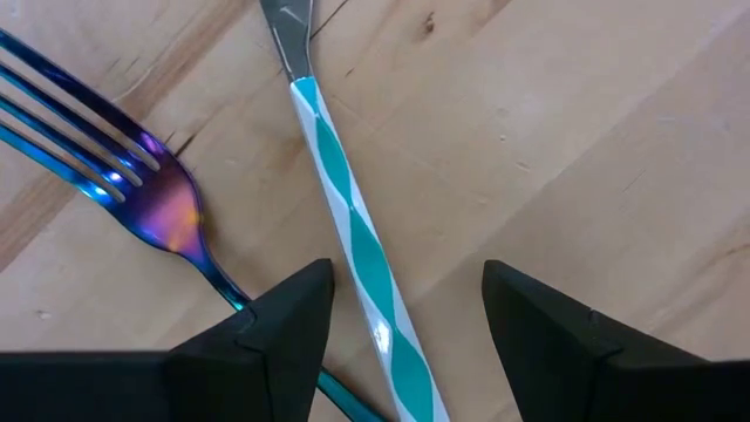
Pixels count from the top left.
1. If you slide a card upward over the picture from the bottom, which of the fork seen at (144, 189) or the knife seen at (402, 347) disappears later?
the fork
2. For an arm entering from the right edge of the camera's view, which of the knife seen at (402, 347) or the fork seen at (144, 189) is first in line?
the knife
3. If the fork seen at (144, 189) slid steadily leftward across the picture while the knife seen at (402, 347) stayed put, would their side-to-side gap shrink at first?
no
